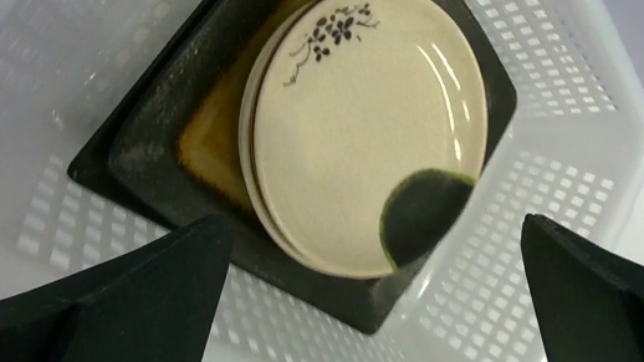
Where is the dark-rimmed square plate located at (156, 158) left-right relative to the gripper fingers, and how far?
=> 95 millimeters to the left.
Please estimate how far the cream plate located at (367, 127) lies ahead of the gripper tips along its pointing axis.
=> The cream plate located at (367, 127): 96 millimeters.
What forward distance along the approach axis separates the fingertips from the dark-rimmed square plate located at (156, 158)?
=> Still 52 millimeters.
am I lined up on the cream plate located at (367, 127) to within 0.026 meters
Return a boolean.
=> false
